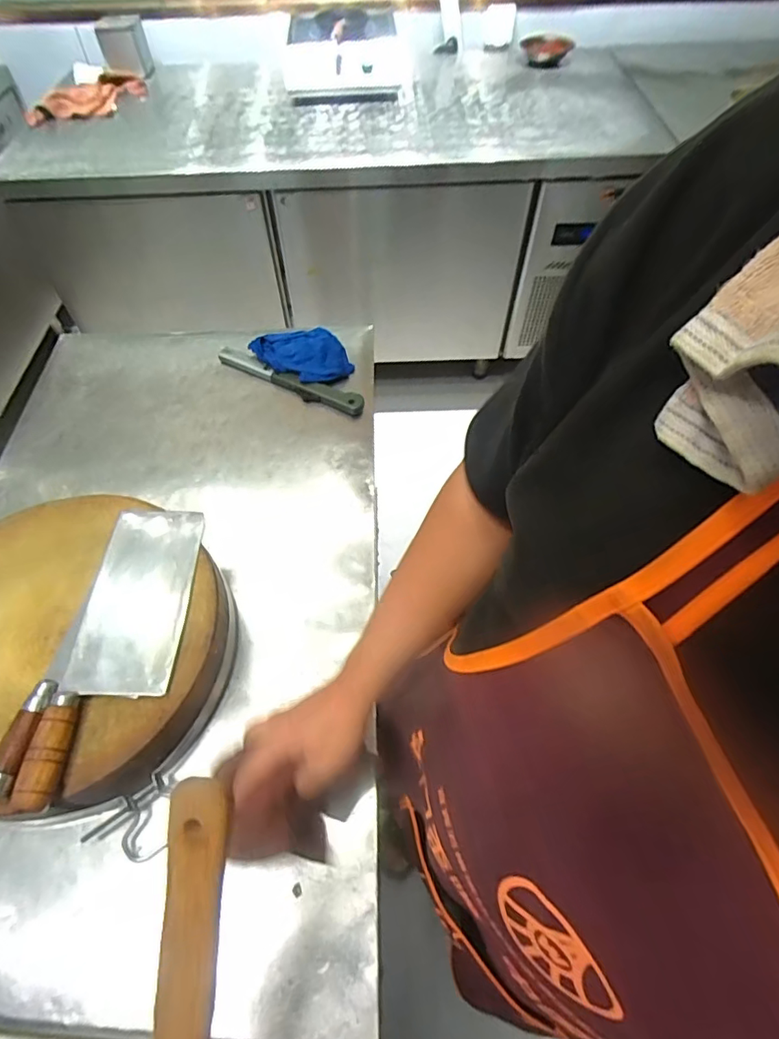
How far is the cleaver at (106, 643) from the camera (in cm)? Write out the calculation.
Opposite edges: (162, 510), (40, 812)
True size ≈ 34.7 cm
Apparent size = √((162 − 40)² + (812 − 510)²) = 326 px
Focal length ≈ 510 px
Distance = focal length × true size / apparent size = 510 × 34.7 / 326 = 54.3 cm
